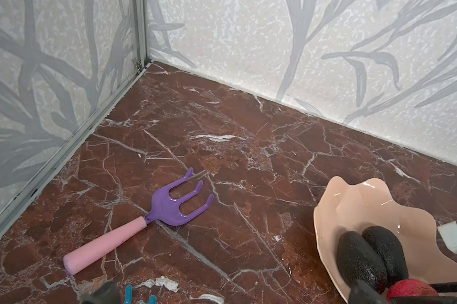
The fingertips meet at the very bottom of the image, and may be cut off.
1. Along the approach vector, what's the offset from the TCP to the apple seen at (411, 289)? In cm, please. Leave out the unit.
13.9
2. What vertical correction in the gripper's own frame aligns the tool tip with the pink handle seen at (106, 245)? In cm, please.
down by 14.1
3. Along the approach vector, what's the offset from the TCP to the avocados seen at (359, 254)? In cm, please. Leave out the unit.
18.2
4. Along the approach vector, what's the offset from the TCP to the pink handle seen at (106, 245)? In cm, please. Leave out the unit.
16.9
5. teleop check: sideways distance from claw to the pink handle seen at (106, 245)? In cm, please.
left by 16.5
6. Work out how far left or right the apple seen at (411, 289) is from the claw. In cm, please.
right by 23.8
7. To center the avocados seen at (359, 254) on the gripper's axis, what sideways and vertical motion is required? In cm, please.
right by 18.7; down by 17.5
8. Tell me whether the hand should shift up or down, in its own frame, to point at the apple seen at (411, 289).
down
